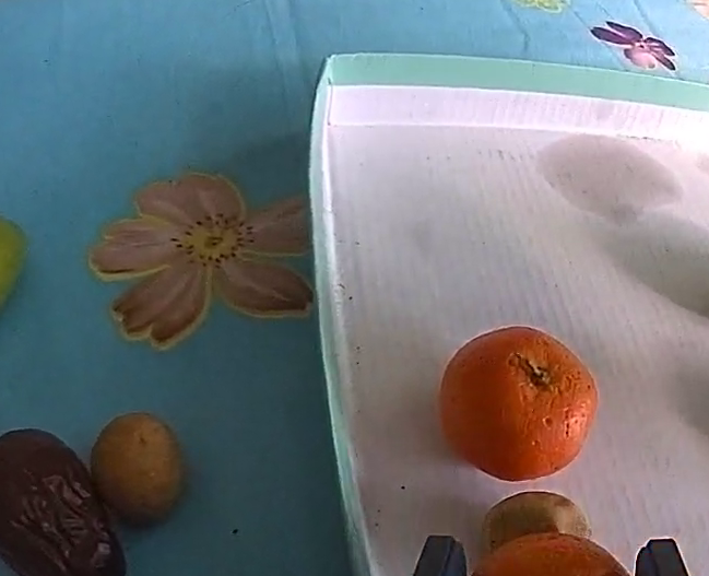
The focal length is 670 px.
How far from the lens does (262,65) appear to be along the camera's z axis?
11.01 inches

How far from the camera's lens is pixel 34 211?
22.4 cm

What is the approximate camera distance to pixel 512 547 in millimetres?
112

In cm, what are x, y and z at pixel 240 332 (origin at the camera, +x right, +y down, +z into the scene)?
(-3.4, 1.2, 19.7)

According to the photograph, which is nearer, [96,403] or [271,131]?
[96,403]

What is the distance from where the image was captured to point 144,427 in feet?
0.513

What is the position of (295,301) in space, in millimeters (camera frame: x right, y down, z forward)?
(-18, 4, 206)

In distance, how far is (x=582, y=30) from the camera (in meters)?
0.326

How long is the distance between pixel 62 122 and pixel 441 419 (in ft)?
0.650

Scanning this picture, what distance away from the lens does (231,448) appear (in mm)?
174

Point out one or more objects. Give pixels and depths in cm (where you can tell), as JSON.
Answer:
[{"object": "blue floral tablecloth", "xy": [40, 122], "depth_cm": 25.3}, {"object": "small tan round fruit", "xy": [137, 466], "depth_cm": 15.0}, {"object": "small tan-brown round fruit", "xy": [531, 517]}, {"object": "dark brown date", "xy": [47, 530], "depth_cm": 13.2}]

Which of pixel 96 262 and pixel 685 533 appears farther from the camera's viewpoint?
pixel 96 262

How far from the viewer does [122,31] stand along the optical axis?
29.3 cm

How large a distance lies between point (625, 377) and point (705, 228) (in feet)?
0.289

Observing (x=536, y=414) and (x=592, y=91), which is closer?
(x=536, y=414)

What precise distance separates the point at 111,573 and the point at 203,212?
126 millimetres

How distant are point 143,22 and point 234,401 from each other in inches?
8.22

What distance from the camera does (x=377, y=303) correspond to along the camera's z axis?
202 millimetres
